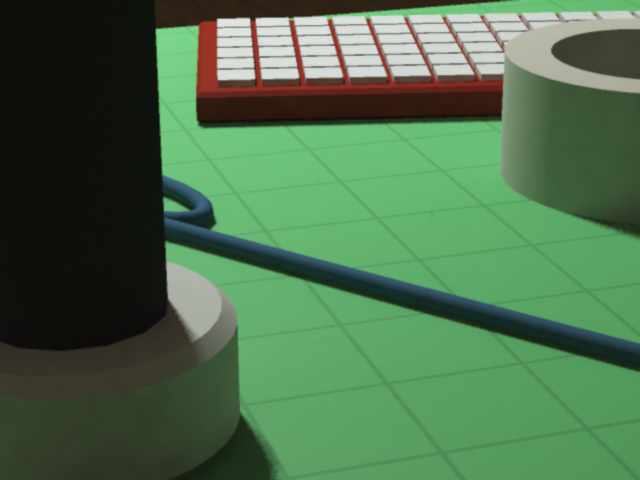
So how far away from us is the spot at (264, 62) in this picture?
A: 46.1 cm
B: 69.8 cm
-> B: 69.8 cm
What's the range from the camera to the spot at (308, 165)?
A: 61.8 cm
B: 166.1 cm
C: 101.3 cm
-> A: 61.8 cm
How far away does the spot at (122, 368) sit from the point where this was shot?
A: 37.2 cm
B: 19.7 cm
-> A: 37.2 cm
